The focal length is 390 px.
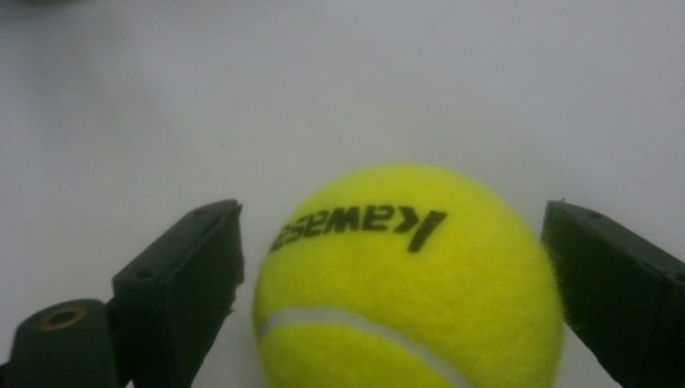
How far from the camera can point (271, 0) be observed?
214 mm

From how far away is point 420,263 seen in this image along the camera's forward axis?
0.061m

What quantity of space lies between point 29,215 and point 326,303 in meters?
0.137

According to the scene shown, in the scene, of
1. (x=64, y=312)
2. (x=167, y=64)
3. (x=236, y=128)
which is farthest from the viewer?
(x=167, y=64)

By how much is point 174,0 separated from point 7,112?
0.325 ft

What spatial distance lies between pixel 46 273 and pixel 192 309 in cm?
9.5

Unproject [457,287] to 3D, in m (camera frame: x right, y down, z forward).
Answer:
(0.018, 0.015, 0.059)

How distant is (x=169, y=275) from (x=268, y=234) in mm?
76

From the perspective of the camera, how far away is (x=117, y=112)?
0.169 metres

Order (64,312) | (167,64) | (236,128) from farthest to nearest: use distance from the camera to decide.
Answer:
(167,64)
(236,128)
(64,312)

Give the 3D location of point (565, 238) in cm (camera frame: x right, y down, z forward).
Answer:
(5.1, 1.0, 8.5)

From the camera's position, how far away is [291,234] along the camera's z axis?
0.078 meters

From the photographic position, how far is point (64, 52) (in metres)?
0.191

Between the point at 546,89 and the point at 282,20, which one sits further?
the point at 282,20

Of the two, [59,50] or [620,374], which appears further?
[59,50]

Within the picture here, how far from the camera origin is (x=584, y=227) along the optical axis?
0.080m

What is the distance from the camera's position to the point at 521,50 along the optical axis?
7.56 inches

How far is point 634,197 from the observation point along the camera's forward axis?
0.145 m

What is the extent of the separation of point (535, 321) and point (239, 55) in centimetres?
17.5

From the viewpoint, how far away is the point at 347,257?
0.065m

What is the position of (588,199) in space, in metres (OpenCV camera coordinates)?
(0.095, 0.002, 0.145)

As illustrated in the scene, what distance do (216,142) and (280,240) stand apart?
0.094 metres

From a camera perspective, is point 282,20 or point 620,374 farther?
point 282,20
